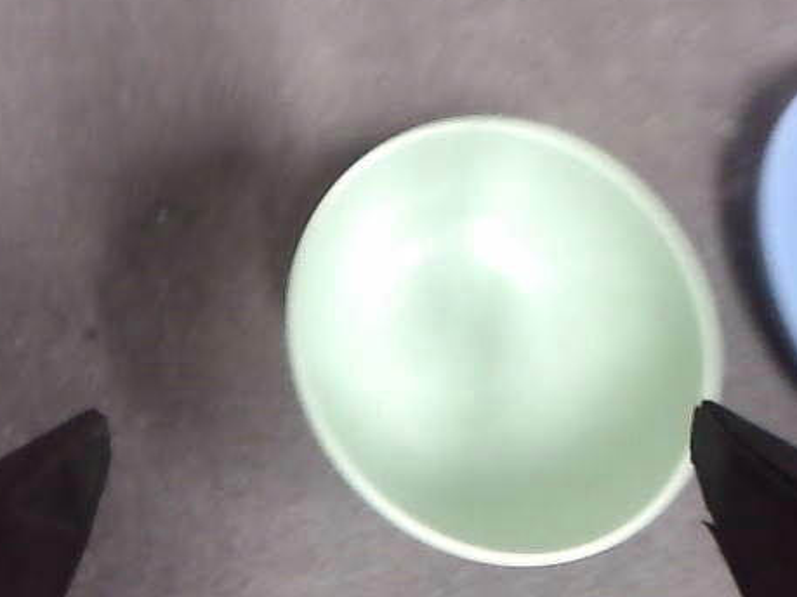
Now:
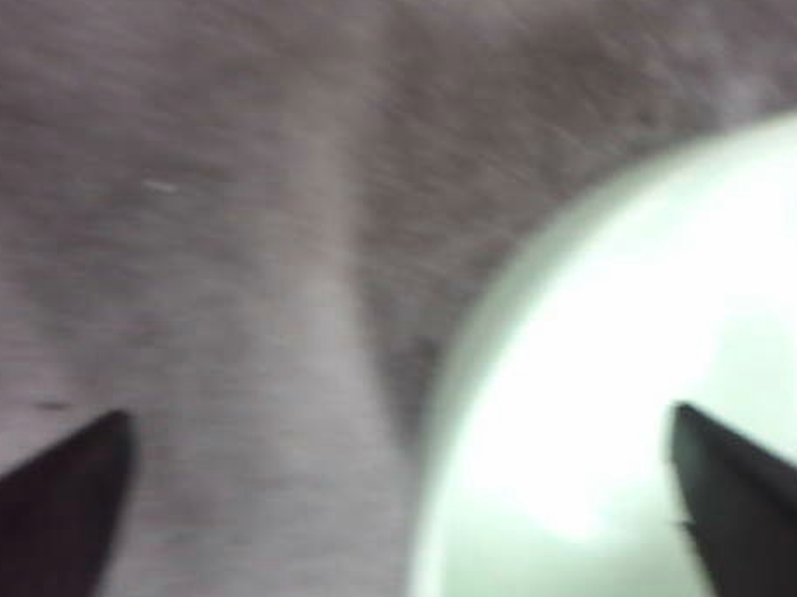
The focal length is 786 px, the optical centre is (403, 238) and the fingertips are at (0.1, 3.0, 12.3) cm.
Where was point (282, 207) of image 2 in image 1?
[227, 230]
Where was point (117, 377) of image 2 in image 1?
[129, 316]
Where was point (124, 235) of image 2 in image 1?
[137, 240]
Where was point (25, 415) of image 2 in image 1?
[75, 339]
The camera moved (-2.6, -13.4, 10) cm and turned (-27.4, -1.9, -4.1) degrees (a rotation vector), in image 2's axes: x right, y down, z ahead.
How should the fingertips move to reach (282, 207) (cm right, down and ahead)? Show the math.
Match in image 1: (227, 230)
Lens distortion: small
Corrected for the turn = (227, 230) rotated by (27.4, 1.9, 4.1) degrees = (249, -192)
Shift in y = -192 - 207 = -399 px
Pixels from centre = -192 - 238 = -430 px
Depth = (focal length · move down - pixels from centre · move ahead) / shift = (786 · (-13.4) - (-430) · 10) / (-399) = (-10532.4 - (-4300)) / (-399) = -6232.4 / (-399) = 15.6 cm
Right of the camera = (x - centre x) · depth / focal length = (282 - 403) · 15.6 / 786 = -2.4 cm
Down from the camera = (y - centre y) · depth / focal length = (207 - 238) · 15.6 / 786 = -0.6 cm
Offset = (right, down, depth) - fingertips = (-2.4, -0.6, 15.6) - (0.1, 3.0, 12.3) = (-2.5, -3.6, 3.3) cm
If I closed now, would that point be between the fingertips? no
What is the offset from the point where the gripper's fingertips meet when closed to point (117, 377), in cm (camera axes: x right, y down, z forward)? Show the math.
Match in image 1: (129, 316)
Lens distortion: small
Corrected for the turn = (129, 316) rotated by (27.4, 1.9, 4.1) degrees = (148, -95)
Shift in y = -95 - 377 = -472 px
Pixels from centre = -95 - 238 = -333 px
Depth = (focal length · move down - pixels from centre · move ahead) / shift = (786 · (-13.4) - (-333) · 10) / (-472) = (-10532.4 - (-3330)) / (-472) = -7202.4 / (-472) = 15.3 cm
Right of the camera = (x - centre x) · depth / focal length = (117 - 403) · 15.3 / 786 = -5.6 cm
Down from the camera = (y - centre y) · depth / focal length = (377 - 238) · 15.3 / 786 = 2.7 cm
Offset = (right, down, depth) - fingertips = (-5.6, 2.7, 15.3) - (0.1, 3.0, 12.3) = (-5.7, -0.3, 3.0) cm
If I closed now, would that point be between the fingertips? no
